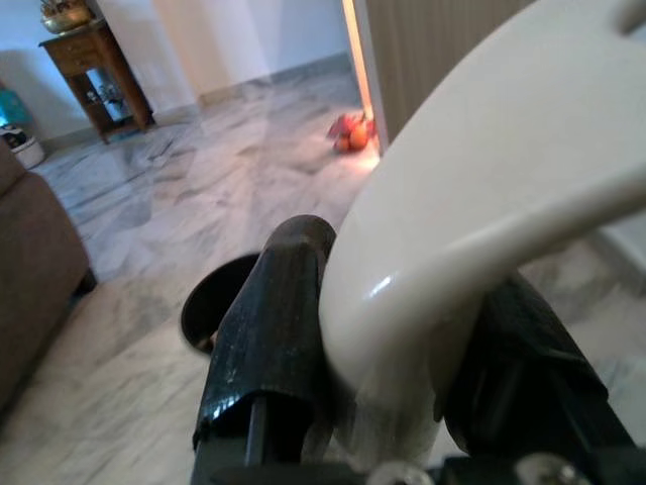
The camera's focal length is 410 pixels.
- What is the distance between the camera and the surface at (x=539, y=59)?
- 5.8 centimeters
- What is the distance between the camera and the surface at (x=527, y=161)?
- 5.5 centimeters
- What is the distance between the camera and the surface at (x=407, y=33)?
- 92.9 centimeters
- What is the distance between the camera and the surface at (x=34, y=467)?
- 94.8 centimeters
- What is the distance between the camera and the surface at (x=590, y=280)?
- 93.5 centimeters
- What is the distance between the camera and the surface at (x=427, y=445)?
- 7.9 centimeters
